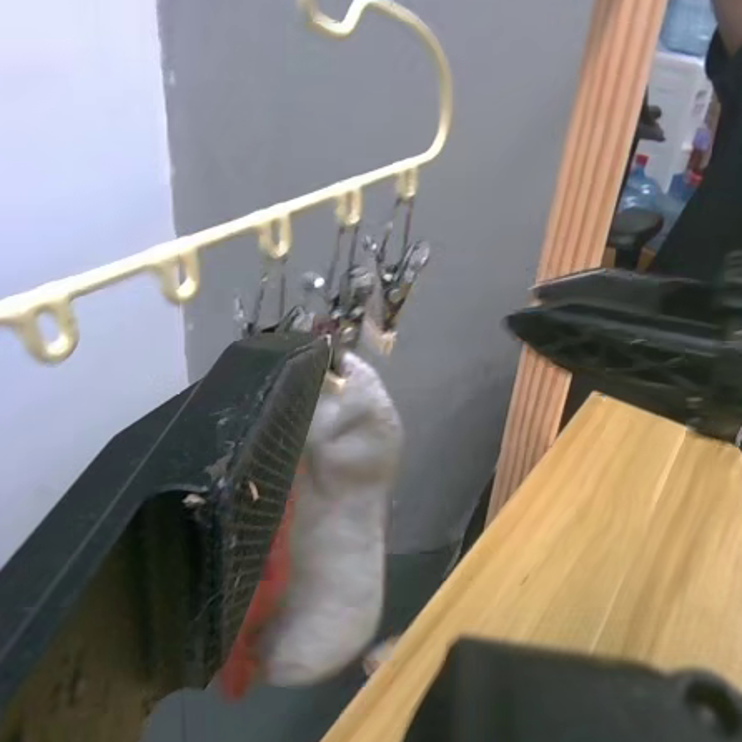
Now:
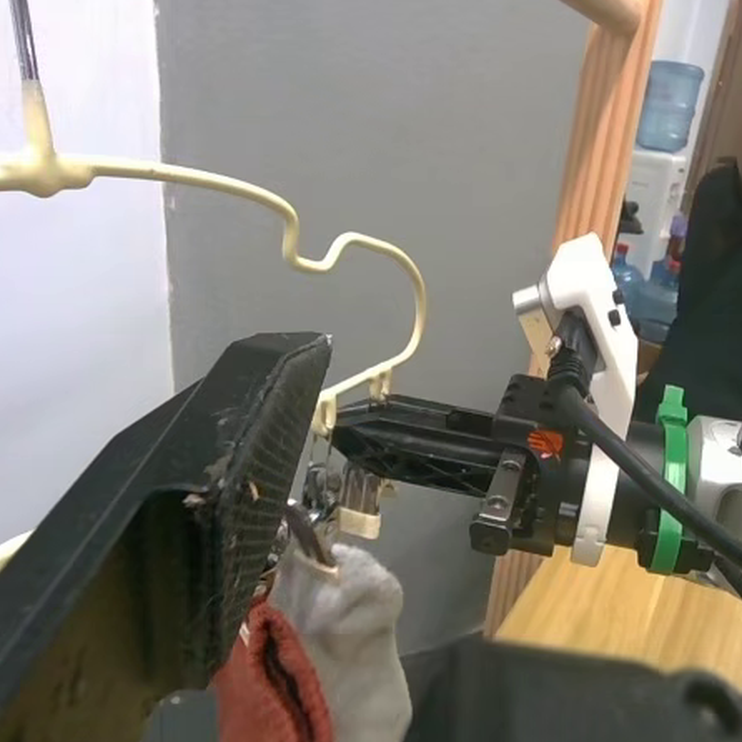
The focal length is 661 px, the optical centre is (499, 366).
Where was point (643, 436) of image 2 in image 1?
moved
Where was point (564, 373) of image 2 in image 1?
moved
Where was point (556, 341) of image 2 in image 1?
moved
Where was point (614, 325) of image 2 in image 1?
moved
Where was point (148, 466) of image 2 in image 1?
on the gripper
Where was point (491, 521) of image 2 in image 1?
moved
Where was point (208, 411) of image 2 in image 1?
on the gripper
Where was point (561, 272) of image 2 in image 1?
moved
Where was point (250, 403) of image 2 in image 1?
on the gripper
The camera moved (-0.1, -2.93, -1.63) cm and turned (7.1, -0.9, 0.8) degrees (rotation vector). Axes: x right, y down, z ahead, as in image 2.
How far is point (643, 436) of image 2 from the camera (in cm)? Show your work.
In image 1: it moved, so can't triangulate
Estimated depth ≈ 22.0 cm
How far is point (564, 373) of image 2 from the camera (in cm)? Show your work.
In image 1: it moved, so can't triangulate
Estimated depth ≈ 18.7 cm
